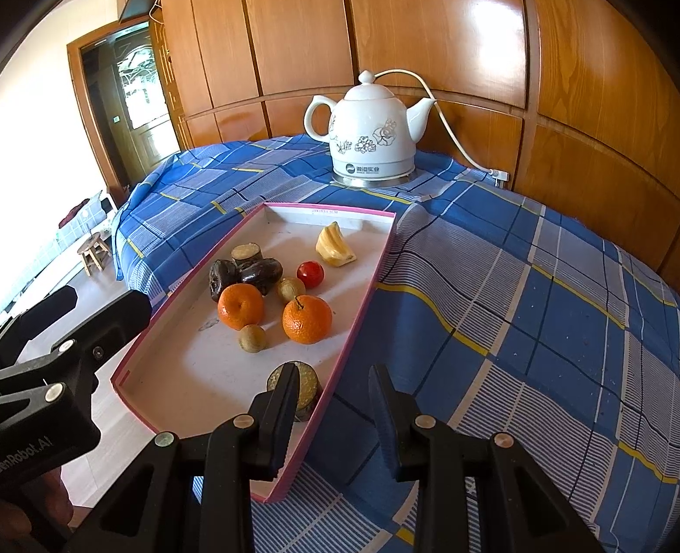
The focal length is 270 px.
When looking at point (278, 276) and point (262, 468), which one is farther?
point (278, 276)

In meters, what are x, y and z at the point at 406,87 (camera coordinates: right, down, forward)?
(0.141, -0.406, 0.455)

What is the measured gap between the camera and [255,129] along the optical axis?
33.28 inches

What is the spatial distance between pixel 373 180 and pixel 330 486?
1.369 feet

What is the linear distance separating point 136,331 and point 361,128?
39.4 centimetres

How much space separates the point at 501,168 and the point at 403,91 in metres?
0.259

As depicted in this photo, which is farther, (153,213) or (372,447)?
(153,213)

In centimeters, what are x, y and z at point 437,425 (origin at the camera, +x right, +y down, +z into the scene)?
(3.1, 4.5, 6.9)

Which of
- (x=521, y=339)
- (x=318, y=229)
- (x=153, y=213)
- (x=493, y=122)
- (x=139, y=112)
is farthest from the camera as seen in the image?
(x=139, y=112)

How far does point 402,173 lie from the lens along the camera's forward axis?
424 millimetres

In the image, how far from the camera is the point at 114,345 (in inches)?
2.84

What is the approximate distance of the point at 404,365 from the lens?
18.1cm

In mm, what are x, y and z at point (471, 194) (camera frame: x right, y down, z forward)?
(215, -138, 389)

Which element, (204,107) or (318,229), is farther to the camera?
(204,107)

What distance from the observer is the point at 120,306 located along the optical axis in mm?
82

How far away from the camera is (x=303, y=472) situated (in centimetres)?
14.1

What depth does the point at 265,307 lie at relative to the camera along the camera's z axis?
25.1 centimetres

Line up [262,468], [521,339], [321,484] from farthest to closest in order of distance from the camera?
[521,339] → [321,484] → [262,468]

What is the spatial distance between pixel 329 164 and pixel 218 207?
0.242 m

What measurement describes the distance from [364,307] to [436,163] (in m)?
0.432

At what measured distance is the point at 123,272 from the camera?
416mm

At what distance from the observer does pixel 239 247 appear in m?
0.289

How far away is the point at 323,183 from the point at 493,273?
320 millimetres
